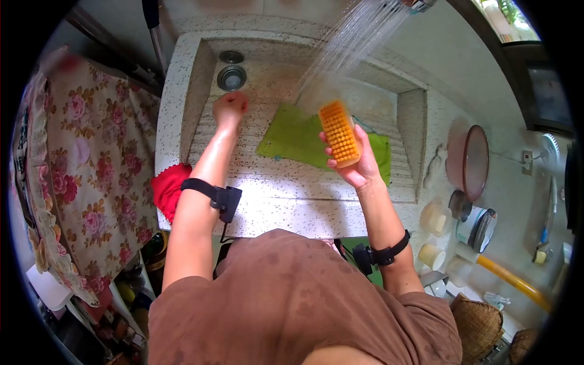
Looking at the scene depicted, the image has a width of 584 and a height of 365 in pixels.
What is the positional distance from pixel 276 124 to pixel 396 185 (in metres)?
0.464

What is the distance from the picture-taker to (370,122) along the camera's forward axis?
2.207 feet

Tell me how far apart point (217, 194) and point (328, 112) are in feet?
0.826

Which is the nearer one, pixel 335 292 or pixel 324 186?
pixel 335 292

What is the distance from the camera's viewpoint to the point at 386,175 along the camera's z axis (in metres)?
0.589

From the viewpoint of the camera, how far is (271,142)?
21.47 inches

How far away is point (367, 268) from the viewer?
1.173 feet

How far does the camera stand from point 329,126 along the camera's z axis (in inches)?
13.15

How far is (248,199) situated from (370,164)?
0.304 metres

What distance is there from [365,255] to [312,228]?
0.187 m

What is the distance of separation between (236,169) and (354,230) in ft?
1.272

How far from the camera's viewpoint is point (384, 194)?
32.8 centimetres

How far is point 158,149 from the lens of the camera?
38.7 centimetres

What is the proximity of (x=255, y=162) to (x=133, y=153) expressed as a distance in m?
0.400

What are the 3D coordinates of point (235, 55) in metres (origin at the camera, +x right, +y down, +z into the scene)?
(-0.199, -0.450, 0.506)

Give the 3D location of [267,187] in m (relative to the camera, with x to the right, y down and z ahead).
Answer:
(-0.070, 0.004, 0.495)

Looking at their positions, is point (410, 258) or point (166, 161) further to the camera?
point (166, 161)

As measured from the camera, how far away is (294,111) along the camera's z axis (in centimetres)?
60.4

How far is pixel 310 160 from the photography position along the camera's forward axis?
0.551 meters

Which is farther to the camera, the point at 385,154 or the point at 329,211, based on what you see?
the point at 385,154

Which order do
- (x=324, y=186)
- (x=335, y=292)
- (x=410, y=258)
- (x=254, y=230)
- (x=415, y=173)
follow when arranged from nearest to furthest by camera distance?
1. (x=335, y=292)
2. (x=410, y=258)
3. (x=254, y=230)
4. (x=324, y=186)
5. (x=415, y=173)

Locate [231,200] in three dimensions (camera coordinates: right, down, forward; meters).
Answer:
(-0.118, 0.026, 0.344)

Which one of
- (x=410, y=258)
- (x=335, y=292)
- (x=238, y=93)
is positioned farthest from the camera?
(x=238, y=93)
